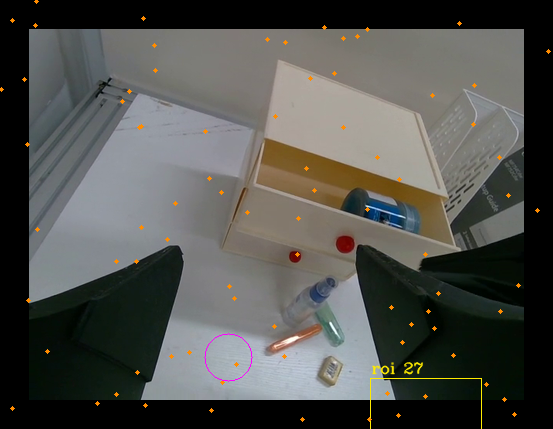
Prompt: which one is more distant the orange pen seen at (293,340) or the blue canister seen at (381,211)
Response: The orange pen is more distant.

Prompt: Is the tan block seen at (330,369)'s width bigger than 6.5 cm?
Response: No.

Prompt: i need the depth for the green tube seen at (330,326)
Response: The depth is 46.4 cm.

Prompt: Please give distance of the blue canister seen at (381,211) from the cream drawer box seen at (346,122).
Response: Looks like 12.8 cm.

